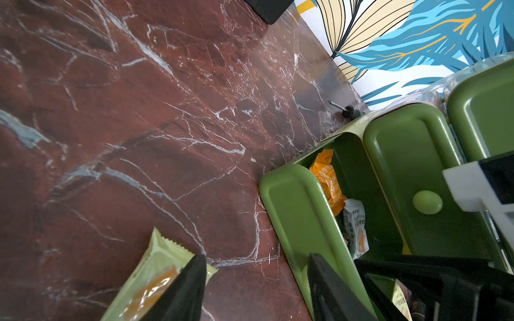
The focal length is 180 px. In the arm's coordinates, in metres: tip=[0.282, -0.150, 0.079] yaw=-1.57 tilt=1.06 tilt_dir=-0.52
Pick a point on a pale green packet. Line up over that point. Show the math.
Pale green packet: pixel (165, 254)
Going straight down, the gripper lands at: (198, 254)
Gap right in the picture ≈ -0.031 m
Gap up in the picture ≈ 0.002 m
Picture right, in the arm's axes = (cos(yaw), sin(yaw)) = (cos(-1.57), sin(-1.57)) = (0.001, -1.000)
Picture up, in the arm's axes = (-sin(yaw), cos(yaw)) = (1.000, 0.001)
Move = gap right * picture right + gap up * picture up = -0.031 * (0.001, -1.000) + 0.002 * (1.000, 0.001) = (0.002, 0.031) m
Goal = tip + move = (0.282, -0.150) + (0.002, 0.031) = (0.284, -0.119) m
Distance to move = sqrt(0.002^2 + 0.031^2) = 0.031 m
Lined up already (within 0.02 m)? 0.031 >= 0.02, so no
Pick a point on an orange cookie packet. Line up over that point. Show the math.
Orange cookie packet: pixel (322, 168)
Going straight down, the gripper lands at: (198, 254)
Gap right in the picture ≈ 0.147 m
Gap up in the picture ≈ 0.092 m
Picture right, in the arm's axes = (cos(yaw), sin(yaw)) = (cos(-1.57), sin(-1.57)) = (0.001, -1.000)
Picture up, in the arm's axes = (-sin(yaw), cos(yaw)) = (1.000, 0.001)
Move = gap right * picture right + gap up * picture up = 0.147 * (0.001, -1.000) + 0.092 * (1.000, 0.001) = (0.092, -0.147) m
Goal = tip + move = (0.282, -0.150) + (0.092, -0.147) = (0.374, -0.297) m
Distance to move = sqrt(0.092^2 + (-0.147)^2) = 0.173 m
Lined up already (within 0.02 m)? 0.173 >= 0.02, so no
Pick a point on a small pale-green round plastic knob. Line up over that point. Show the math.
Small pale-green round plastic knob: pixel (427, 202)
Going straight down, the gripper lands at: (198, 254)
Gap right in the picture ≈ 0.201 m
Gap up in the picture ≈ 0.045 m
Picture right, in the arm's axes = (cos(yaw), sin(yaw)) = (cos(-1.57), sin(-1.57)) = (0.001, -1.000)
Picture up, in the arm's axes = (-sin(yaw), cos(yaw)) = (1.000, 0.001)
Move = gap right * picture right + gap up * picture up = 0.201 * (0.001, -1.000) + 0.045 * (1.000, 0.001) = (0.045, -0.201) m
Goal = tip + move = (0.282, -0.150) + (0.045, -0.201) = (0.327, -0.351) m
Distance to move = sqrt(0.045^2 + (-0.201)^2) = 0.206 m
Lined up already (within 0.02 m)? 0.206 >= 0.02, so no
